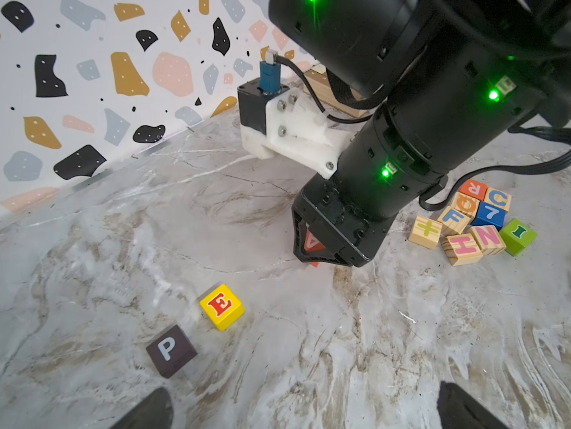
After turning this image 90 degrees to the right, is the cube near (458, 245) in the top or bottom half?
Bottom

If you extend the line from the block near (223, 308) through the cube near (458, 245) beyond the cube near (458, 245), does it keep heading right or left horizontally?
Right

